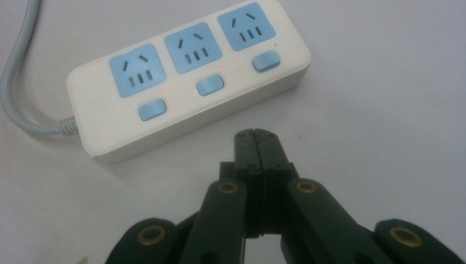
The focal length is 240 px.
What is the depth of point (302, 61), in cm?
16.6
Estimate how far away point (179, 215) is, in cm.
16.9
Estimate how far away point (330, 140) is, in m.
0.18
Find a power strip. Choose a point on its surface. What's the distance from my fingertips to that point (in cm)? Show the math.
Where the fingertips would meet: pixel (251, 145), depth: about 11.2 cm
Power strip: pixel (189, 77), depth: about 16.4 cm
Ahead = object depth - fingertip depth = 16.4 - 11.2 = 5.2 cm
Right of the fingertips: about -3.8 cm
Down from the fingertips: about -4.4 cm
Distance = sqrt(ahead^2 + right^2 + down^2) = sqrt(5.2^2 + (-3.8)^2 + (-4.4)^2) = 7.8 cm
